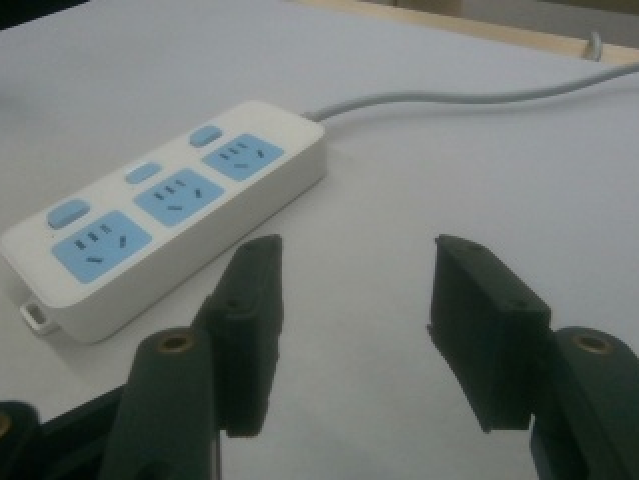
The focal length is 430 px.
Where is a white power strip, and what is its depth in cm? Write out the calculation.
Position in the image: (104, 251)
Opposite edges: (32, 296), (322, 139)
Size in pixels = √((322 − 32)² + (296 − 139)²) = 330 px
True size ≈ 15.8 cm
Distance = focal length × true size ÷ size in pixels = 430 × 15.8 ÷ 330 = 20.6 cm
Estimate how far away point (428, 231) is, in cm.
22.9
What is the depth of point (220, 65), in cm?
38.3
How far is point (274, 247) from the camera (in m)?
0.10
